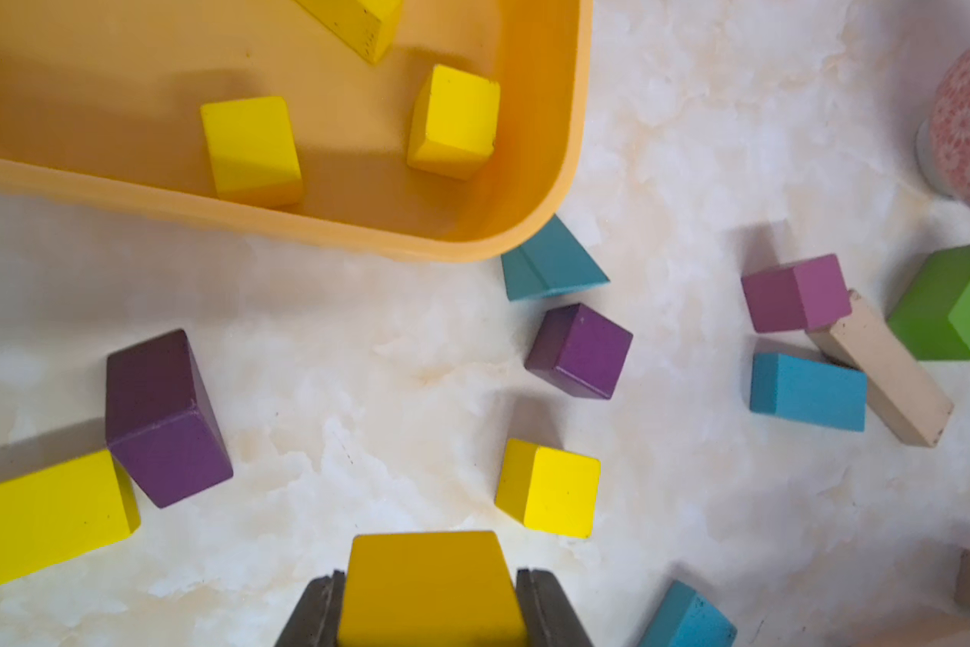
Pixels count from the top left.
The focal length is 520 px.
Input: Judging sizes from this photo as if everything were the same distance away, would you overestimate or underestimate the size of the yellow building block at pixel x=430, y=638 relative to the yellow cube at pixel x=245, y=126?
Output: overestimate
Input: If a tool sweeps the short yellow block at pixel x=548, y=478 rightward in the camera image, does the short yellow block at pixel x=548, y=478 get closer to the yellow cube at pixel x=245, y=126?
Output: no
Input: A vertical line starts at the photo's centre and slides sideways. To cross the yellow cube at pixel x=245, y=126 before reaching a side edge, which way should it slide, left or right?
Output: left
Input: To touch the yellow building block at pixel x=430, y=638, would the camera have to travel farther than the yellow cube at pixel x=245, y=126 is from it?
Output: no
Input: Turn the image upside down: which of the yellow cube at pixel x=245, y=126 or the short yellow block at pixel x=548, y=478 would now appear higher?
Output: the short yellow block
